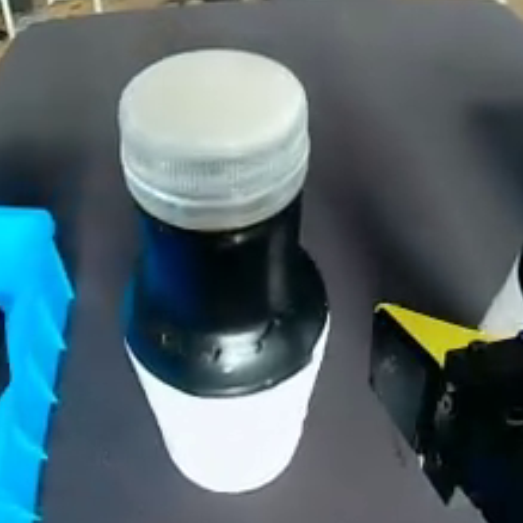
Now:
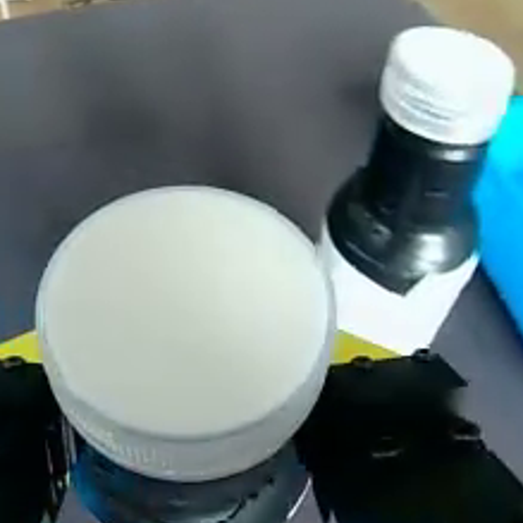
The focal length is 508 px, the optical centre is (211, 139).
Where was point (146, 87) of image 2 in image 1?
hidden
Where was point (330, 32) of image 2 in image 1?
[453, 53]
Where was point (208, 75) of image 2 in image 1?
[331, 88]
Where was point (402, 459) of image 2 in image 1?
on the gripper
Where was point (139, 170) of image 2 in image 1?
hidden
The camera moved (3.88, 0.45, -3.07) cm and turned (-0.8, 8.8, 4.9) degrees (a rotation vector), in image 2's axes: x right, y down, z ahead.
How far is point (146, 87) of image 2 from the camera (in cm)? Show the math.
Same point in image 1: hidden, so can't triangulate
Estimated depth ≈ 49.9 cm
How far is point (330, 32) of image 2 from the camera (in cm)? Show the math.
Same point in image 1: (453, 53)
Lens distortion: too large to triangulate
Estimated depth ≈ 58.0 cm
